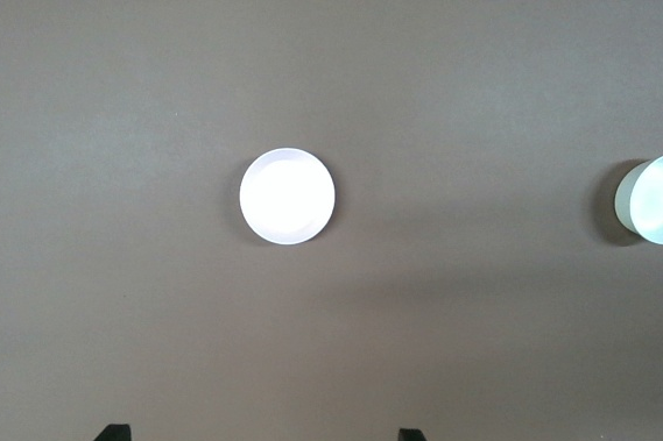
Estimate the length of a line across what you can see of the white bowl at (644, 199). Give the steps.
Physical size ≈ 8.8 cm
Opposite edges: (637, 165), (637, 235)
Size in pixels = 235 − 165 = 70 px
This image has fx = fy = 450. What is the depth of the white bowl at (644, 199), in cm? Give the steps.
Depth = focal length × physical size / size in pixels = 450 × 8.8 / 70 = 56.6 cm
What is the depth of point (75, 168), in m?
0.586
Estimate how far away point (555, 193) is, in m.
0.605
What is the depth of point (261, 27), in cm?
55.4
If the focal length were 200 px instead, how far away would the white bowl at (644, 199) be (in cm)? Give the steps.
Depth = focal length × physical size / size in pixels = 200 × 8.8 / 70 = 25.1 cm
